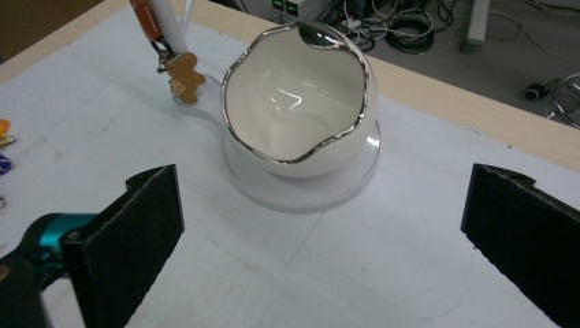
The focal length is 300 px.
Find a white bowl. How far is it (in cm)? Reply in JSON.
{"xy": [298, 88], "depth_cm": 30.2}
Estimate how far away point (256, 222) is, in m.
0.281
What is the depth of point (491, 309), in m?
0.231
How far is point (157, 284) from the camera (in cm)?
25.6
